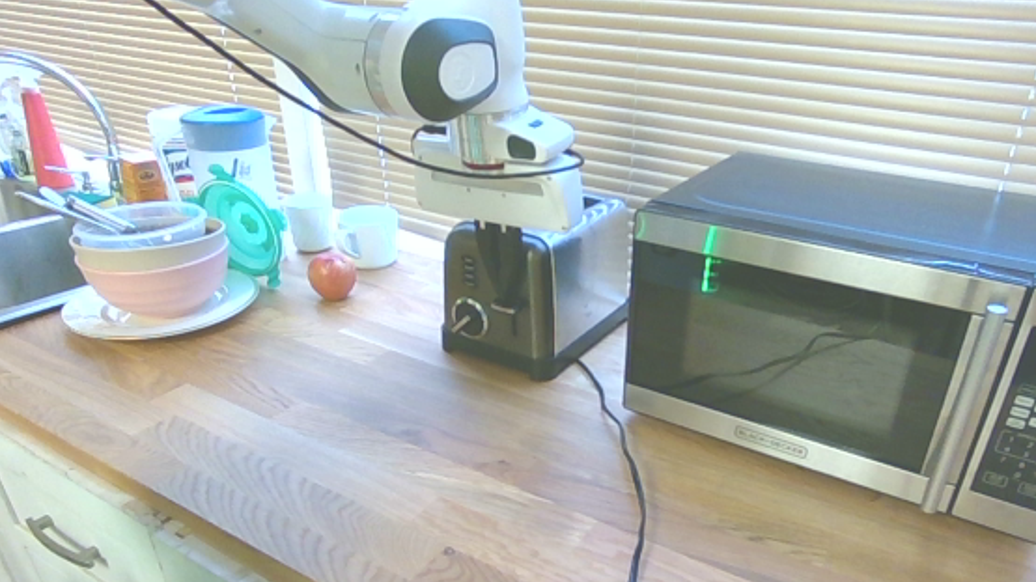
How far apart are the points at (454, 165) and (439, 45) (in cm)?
18.6
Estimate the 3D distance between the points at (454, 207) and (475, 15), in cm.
22.2
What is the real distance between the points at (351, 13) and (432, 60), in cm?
10.3
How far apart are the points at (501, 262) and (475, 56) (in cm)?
24.9
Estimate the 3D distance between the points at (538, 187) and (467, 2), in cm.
18.2
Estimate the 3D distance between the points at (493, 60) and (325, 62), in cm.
14.9
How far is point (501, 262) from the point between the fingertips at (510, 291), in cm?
4.3
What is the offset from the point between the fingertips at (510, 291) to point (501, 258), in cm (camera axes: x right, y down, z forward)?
-0.9, -3.4, -3.1
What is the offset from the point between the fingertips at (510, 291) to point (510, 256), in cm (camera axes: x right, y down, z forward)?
0.3, -3.5, -4.4
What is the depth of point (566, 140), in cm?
72.6
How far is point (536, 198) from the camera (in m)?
0.757
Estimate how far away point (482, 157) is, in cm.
73.6
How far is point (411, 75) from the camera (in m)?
0.612
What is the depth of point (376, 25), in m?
0.624
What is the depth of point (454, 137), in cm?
74.0
